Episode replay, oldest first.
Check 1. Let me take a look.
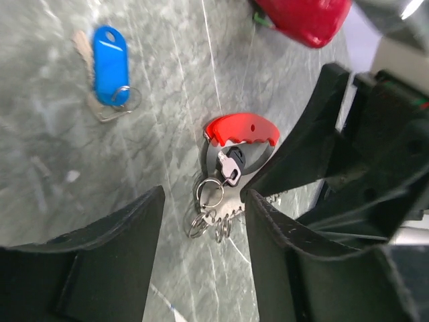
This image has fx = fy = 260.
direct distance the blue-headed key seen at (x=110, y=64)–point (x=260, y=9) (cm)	19.2
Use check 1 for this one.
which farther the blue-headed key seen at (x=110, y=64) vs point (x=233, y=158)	point (x=233, y=158)
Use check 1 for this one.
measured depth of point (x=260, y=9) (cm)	27.5
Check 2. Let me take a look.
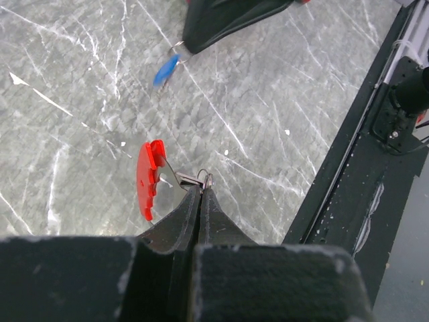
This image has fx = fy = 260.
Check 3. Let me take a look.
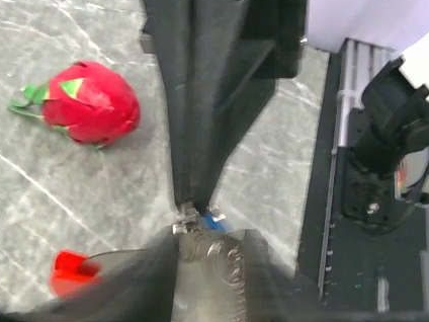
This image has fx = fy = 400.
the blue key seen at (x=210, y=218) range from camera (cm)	14.9
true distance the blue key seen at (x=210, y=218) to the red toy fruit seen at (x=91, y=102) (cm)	32.7
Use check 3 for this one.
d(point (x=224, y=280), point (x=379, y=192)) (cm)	41.2
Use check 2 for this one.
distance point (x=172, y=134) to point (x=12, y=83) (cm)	21.8
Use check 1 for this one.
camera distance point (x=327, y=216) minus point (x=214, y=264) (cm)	-8.0
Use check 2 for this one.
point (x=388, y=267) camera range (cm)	38.1
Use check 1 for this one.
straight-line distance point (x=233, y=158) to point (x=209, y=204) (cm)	5.0
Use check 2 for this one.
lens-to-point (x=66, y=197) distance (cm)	31.9
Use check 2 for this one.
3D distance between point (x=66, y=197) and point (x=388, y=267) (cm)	45.5
